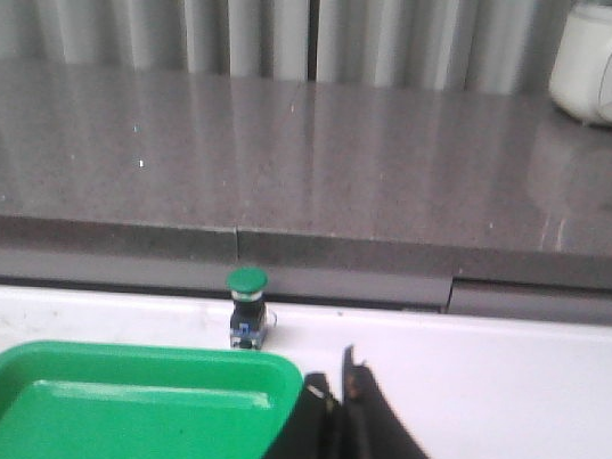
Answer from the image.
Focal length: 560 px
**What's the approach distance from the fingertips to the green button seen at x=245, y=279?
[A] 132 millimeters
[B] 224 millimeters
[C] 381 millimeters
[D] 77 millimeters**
C

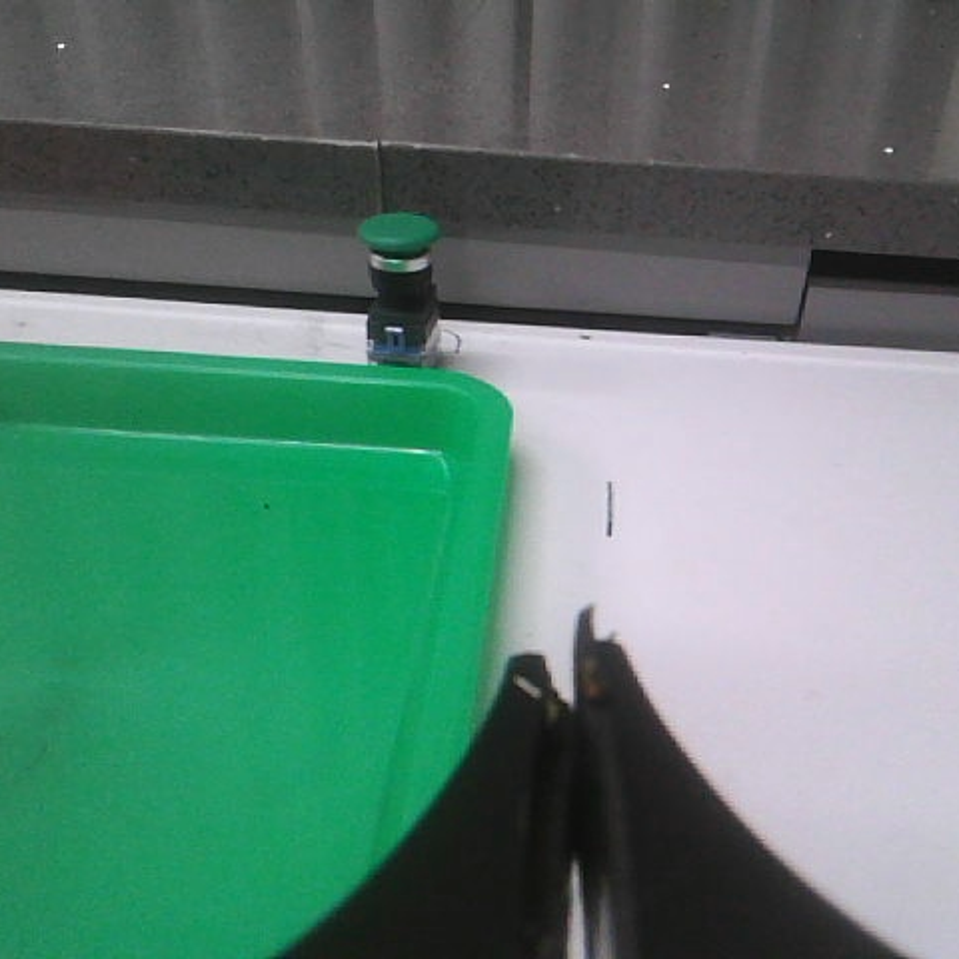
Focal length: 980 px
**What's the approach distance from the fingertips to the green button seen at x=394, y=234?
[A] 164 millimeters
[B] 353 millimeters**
B

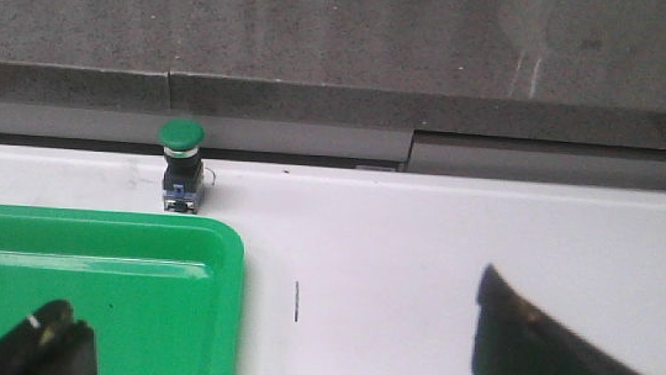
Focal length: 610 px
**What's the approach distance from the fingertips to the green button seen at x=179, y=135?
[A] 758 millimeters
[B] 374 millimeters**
B

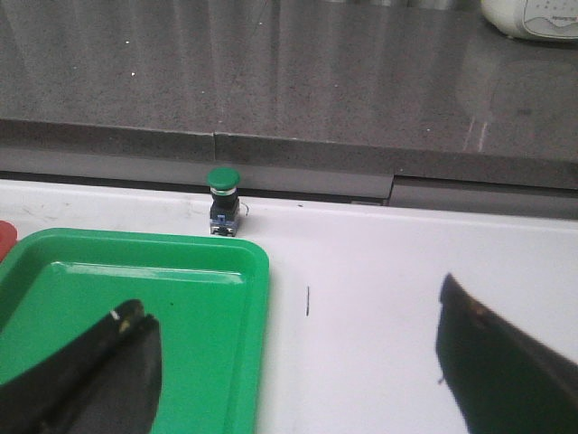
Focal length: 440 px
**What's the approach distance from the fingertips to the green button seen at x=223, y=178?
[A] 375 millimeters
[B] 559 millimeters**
A

